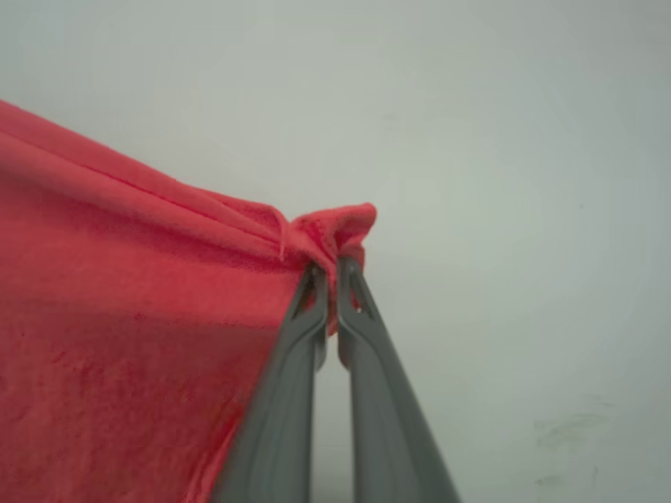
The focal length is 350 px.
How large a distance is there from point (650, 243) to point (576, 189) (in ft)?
0.323

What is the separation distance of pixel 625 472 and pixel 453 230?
42.8cm

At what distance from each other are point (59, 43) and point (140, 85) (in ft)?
0.292

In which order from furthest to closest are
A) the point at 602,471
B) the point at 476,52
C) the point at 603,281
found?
the point at 602,471
the point at 603,281
the point at 476,52

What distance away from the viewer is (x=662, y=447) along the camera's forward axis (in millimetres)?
419

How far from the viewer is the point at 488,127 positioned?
30.6cm

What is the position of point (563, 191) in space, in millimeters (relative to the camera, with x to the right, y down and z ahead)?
(215, -56, 318)

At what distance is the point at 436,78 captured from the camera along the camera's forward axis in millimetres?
297

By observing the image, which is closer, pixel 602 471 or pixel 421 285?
pixel 421 285

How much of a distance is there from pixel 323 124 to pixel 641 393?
475 mm

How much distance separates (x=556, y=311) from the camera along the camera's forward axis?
360 millimetres

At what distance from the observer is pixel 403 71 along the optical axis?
11.72 inches

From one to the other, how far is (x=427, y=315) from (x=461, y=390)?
112 millimetres

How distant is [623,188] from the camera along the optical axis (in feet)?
1.028

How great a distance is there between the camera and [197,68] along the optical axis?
1.010 feet

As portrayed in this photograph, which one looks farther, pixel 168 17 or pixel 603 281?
pixel 603 281

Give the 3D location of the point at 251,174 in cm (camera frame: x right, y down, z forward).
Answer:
(-8.3, -7.7, 33.4)

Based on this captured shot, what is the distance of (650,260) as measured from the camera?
1.096 feet

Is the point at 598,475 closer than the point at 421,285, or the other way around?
the point at 421,285

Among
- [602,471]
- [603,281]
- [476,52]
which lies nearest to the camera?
[476,52]

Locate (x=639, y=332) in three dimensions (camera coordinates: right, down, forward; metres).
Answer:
(0.330, 0.088, 0.362)

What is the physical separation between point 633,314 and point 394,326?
254mm

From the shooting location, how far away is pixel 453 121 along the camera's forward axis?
30.6 centimetres
